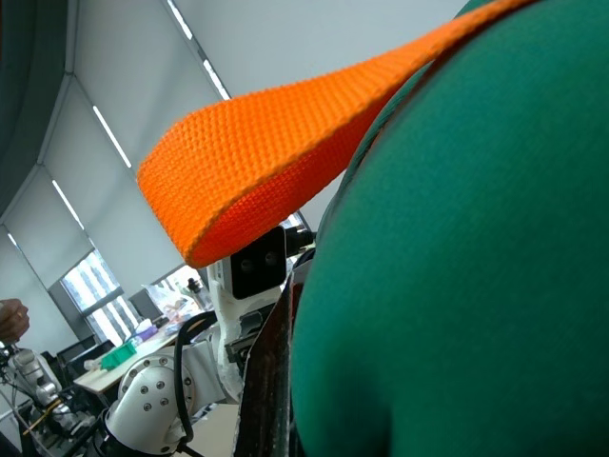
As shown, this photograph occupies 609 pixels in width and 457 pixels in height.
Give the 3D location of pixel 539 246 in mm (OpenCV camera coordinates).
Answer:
(45, 3, 70)

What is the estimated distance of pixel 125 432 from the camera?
27.9 cm

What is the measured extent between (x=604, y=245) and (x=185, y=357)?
0.281 metres

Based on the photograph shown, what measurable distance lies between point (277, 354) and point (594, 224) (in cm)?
6.3

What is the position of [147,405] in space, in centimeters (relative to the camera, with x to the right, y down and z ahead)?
(-11.6, 13.5, 28.4)

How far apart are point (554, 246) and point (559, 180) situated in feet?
0.041

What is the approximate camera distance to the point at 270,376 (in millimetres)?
62

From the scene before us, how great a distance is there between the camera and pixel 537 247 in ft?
0.231

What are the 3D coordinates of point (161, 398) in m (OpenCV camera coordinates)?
(-0.105, 0.129, 0.282)

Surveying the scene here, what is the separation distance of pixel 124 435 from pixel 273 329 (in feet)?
0.921

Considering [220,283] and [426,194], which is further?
[220,283]

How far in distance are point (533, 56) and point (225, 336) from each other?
0.213 meters

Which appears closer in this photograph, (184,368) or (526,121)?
(526,121)

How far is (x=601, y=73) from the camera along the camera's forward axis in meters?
0.069

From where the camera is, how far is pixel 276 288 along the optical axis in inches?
9.52

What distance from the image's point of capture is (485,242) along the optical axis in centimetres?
7.0

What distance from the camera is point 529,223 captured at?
0.070 metres

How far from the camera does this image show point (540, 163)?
0.070 metres

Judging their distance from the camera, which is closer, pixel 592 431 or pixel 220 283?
pixel 592 431

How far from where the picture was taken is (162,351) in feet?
1.007
